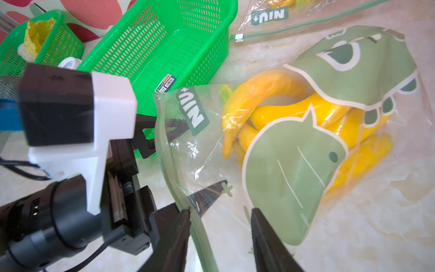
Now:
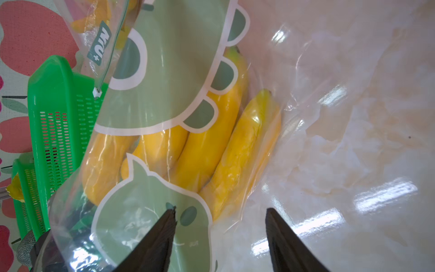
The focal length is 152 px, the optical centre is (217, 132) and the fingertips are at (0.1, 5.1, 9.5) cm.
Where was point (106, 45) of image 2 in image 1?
[275, 20]
